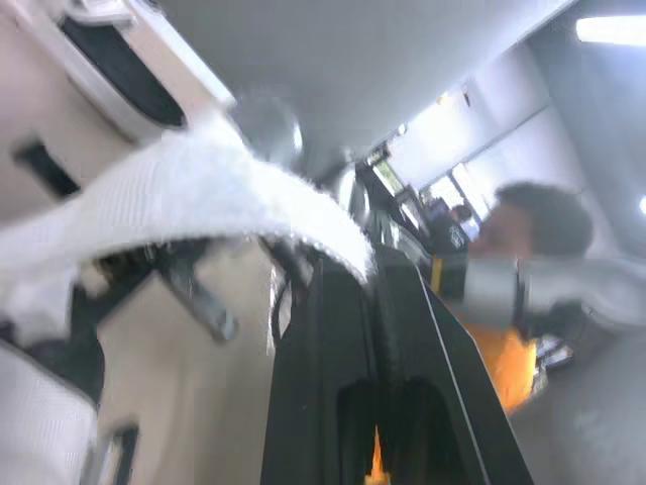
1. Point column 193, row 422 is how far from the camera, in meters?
around 0.225 m
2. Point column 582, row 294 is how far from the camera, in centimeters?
around 30.7 cm
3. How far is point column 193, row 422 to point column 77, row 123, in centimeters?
around 22.8 cm
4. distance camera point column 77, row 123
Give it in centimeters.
around 28.9 cm
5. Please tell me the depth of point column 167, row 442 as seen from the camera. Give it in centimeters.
around 20.5 cm
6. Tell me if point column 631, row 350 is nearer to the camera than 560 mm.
yes
